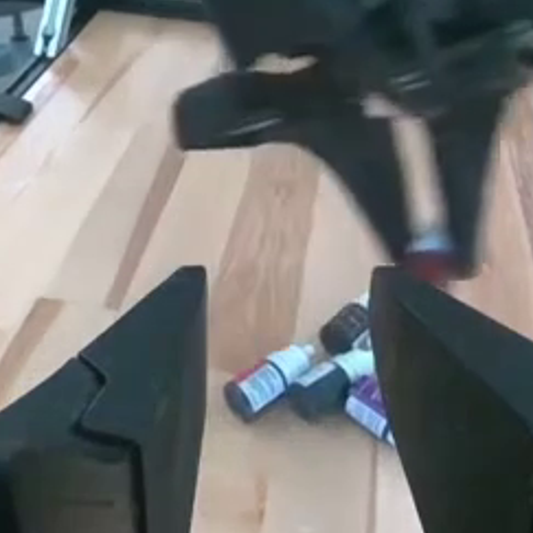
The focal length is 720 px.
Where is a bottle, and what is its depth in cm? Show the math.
Position in the image: (259, 384)
Endpoints: (231, 409), (310, 346)
Apparent size = √((310 - 231)² + (409 - 346)²) = 101 px
Actual size ≈ 4.7 cm
Depth = focal length × actual size / apparent size = 720 × 4.7 / 101 = 33.5 cm
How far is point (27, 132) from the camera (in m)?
0.503
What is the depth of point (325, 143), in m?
0.272
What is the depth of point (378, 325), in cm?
10.0
